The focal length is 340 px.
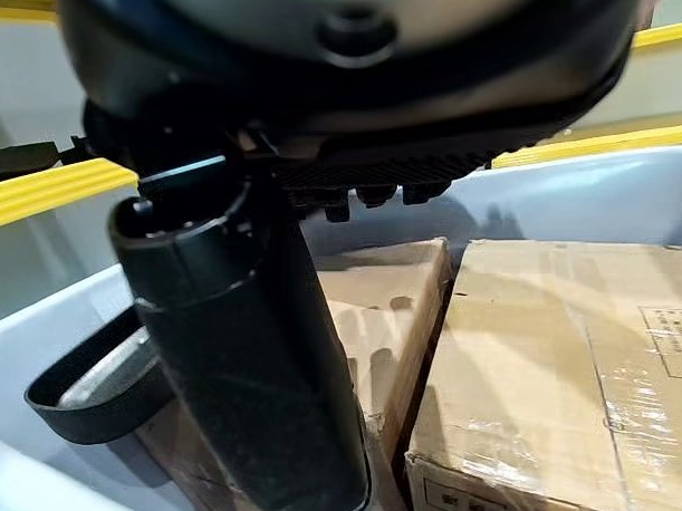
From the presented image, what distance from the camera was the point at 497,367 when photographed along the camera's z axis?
0.221 meters

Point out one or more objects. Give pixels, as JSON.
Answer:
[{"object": "black strap", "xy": [74, 412]}]

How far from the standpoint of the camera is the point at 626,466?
0.153 metres

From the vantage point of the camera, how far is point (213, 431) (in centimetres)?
7.2

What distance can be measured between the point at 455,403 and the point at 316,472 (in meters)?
0.150

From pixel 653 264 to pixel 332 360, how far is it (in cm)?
34.0

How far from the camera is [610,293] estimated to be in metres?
0.267

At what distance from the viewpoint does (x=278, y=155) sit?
0.207 feet

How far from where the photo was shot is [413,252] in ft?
1.254

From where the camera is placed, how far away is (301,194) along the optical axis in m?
0.094

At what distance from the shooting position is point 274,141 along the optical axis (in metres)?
0.059

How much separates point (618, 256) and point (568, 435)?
0.209 m

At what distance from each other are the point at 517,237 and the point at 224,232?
0.380 meters

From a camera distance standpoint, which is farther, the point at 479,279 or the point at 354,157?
the point at 479,279

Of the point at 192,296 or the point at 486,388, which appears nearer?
the point at 192,296

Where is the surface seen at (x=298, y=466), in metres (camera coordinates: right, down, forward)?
(-0.010, 0.050, 0.077)

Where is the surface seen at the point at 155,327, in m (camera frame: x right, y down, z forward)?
(-0.036, 0.014, 0.064)

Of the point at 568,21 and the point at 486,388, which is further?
the point at 486,388
